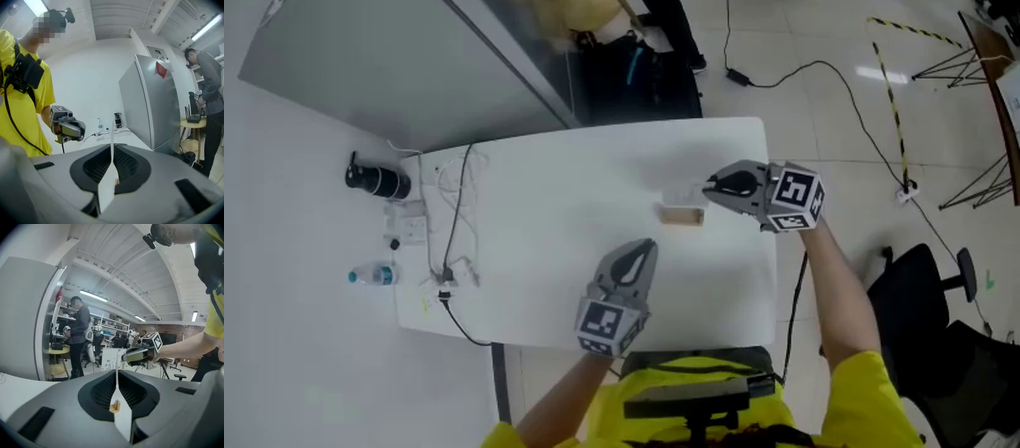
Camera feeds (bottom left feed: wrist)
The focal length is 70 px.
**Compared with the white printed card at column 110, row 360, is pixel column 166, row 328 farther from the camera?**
yes

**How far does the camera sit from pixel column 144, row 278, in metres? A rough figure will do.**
1.43 metres

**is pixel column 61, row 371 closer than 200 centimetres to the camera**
yes

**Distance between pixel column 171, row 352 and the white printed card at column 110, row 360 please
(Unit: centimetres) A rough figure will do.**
28 centimetres

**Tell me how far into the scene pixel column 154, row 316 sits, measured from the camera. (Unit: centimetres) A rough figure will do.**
394 centimetres

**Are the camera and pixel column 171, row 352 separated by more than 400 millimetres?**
no

